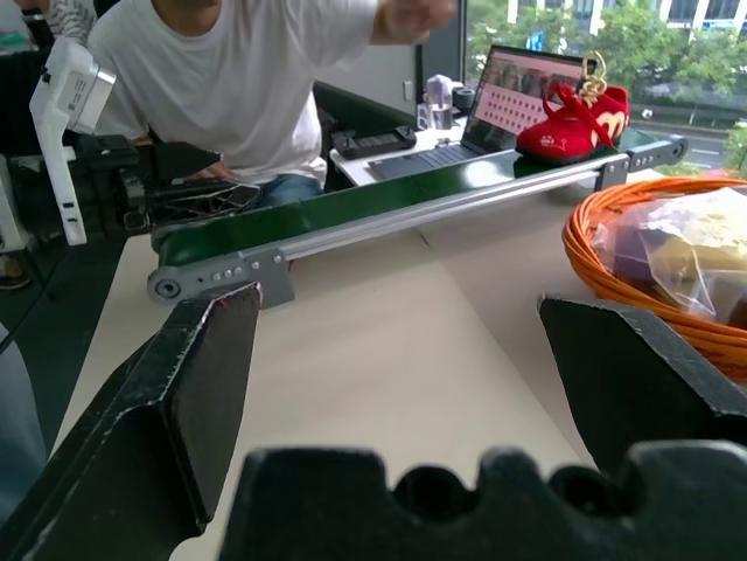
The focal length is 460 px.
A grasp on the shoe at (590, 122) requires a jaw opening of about 10cm.
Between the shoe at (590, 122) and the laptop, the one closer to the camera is the shoe.
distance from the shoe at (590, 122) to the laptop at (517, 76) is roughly 23cm
